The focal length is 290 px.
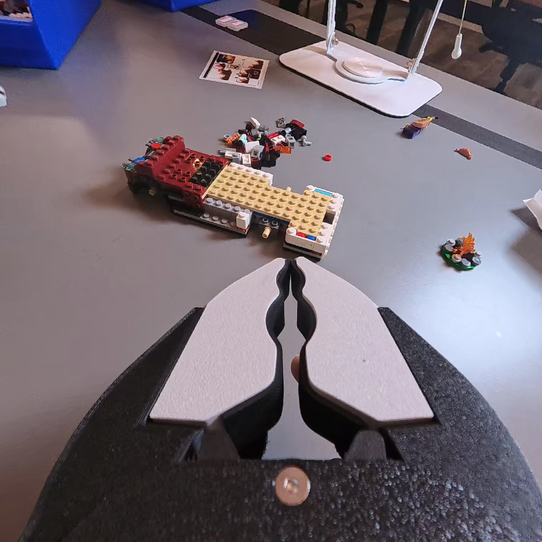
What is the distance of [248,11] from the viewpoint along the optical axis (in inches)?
23.37

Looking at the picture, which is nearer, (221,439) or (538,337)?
(221,439)

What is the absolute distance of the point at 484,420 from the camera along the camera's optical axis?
5.9 centimetres

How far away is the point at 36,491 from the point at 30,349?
0.08 metres

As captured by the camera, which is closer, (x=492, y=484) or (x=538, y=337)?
(x=492, y=484)

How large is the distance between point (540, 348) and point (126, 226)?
32.9 centimetres

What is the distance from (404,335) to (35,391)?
0.20 metres

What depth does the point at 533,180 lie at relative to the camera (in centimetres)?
32.8

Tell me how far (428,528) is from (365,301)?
0.204 feet

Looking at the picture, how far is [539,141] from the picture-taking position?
38.5 cm

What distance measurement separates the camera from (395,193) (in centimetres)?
29.6

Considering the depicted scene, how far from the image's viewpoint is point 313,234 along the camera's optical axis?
0.23 m

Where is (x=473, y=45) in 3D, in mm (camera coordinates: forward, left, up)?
(3025, -2149, 2362)

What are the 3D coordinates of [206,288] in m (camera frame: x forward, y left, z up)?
(0.216, 0.045, -0.014)

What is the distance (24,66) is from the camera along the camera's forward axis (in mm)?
384

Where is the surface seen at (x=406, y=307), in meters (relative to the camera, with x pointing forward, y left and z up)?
(0.215, -0.104, -0.028)

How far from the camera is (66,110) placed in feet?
1.11

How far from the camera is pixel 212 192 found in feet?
0.81

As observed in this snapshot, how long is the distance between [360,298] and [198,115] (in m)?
0.34

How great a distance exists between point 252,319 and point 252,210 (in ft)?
0.54
